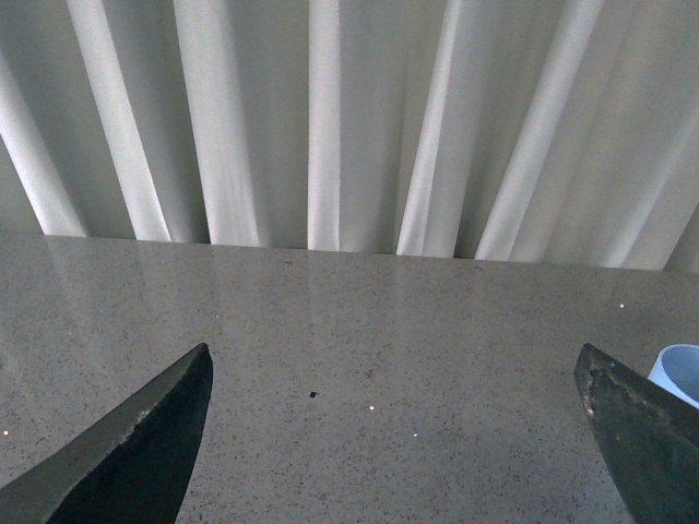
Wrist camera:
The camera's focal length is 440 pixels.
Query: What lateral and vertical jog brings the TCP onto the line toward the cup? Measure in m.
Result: right 0.263 metres / down 0.183 metres
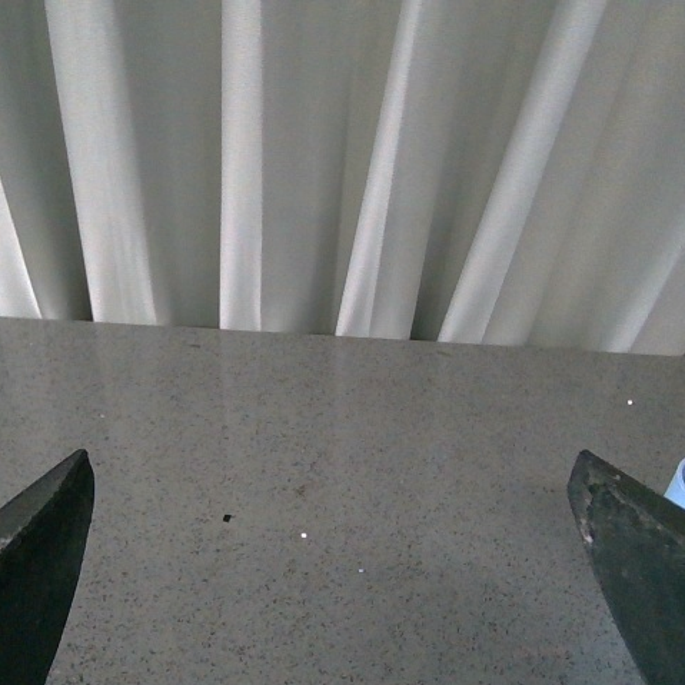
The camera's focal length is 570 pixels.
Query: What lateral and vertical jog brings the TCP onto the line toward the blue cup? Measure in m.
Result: right 0.232 metres / down 0.166 metres
